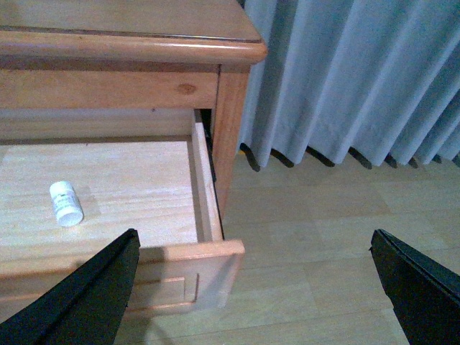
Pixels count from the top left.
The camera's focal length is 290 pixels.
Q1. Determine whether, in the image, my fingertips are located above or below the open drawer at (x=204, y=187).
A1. Below.

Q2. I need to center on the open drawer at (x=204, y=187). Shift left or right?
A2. Left.

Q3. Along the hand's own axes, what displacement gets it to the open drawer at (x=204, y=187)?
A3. Left: 1.5 inches, down: 4.4 inches, forward: 8.2 inches.

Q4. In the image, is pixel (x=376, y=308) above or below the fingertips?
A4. Below.

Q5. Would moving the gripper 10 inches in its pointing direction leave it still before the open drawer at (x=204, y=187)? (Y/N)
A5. N.

